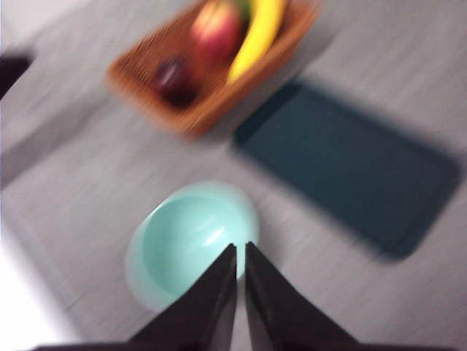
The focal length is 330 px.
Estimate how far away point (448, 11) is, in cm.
57.3
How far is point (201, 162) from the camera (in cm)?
45.2
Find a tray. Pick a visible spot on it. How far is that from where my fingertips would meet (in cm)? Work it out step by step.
Where the fingertips would meet: at (242, 253), depth ~ 12.3 cm
Tray: at (351, 164), depth ~ 41.7 cm
Forward = object depth - fingertip depth = 41.7 - 12.3 = 29.4 cm
Right of the fingertips ~ 14.1 cm
Down from the fingertips ~ -4.2 cm
Straight-line distance = sqrt(forward**2 + right**2 + down**2) = sqrt(29.4**2 + 14.1**2 + (-4.2)**2) = 32.9 cm
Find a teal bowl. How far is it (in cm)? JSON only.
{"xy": [191, 243], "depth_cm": 37.8}
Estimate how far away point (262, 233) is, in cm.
38.2
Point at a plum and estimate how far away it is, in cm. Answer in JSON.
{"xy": [173, 76], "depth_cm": 46.2}
